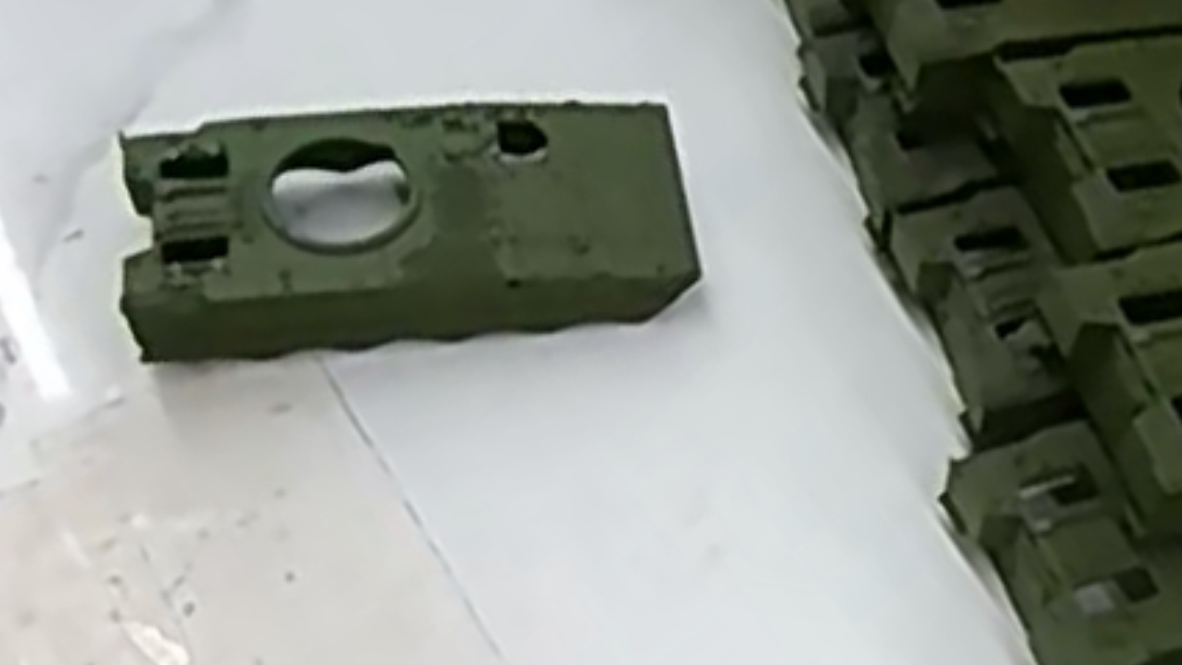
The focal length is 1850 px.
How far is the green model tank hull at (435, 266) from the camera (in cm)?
35.2
